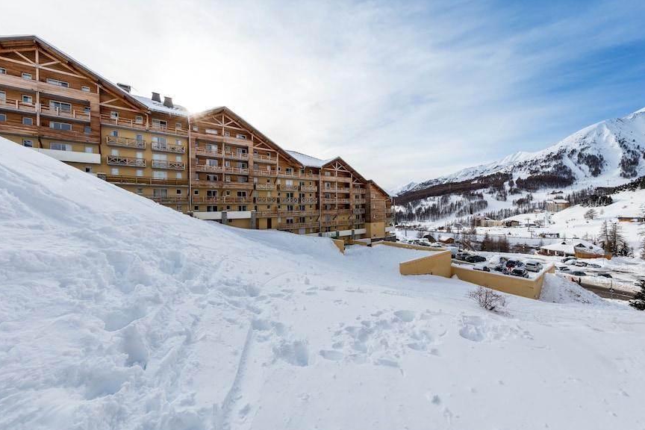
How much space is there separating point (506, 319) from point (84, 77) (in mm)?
33160

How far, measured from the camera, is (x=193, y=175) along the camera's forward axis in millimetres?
26662

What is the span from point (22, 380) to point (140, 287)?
2.73m

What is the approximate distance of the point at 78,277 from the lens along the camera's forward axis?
4982mm

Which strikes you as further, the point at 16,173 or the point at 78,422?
the point at 16,173

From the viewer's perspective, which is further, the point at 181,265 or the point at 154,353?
the point at 181,265

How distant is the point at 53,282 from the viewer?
460 centimetres

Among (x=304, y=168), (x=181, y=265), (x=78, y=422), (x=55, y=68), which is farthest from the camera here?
(x=304, y=168)

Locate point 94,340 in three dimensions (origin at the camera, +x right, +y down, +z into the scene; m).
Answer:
(-3.45, 1.90, 3.82)

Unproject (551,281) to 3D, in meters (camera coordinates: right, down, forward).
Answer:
(18.65, 5.46, 22.69)

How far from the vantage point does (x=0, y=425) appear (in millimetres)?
2450

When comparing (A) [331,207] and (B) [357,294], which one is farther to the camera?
(A) [331,207]

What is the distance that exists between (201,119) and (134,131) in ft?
21.7

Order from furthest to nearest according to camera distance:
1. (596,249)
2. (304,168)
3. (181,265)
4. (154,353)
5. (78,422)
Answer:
1. (596,249)
2. (304,168)
3. (181,265)
4. (154,353)
5. (78,422)

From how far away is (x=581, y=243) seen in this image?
54847mm

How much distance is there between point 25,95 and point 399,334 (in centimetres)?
3123

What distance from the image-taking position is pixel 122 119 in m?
23.5

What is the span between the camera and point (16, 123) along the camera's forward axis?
61.8ft

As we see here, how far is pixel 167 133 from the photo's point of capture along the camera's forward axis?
2560 cm

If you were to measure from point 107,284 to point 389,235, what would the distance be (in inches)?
1763

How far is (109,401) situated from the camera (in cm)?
305

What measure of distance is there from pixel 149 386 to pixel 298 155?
37.1 m

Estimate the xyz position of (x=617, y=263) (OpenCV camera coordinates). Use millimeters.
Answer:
(47333, 7738, 45202)
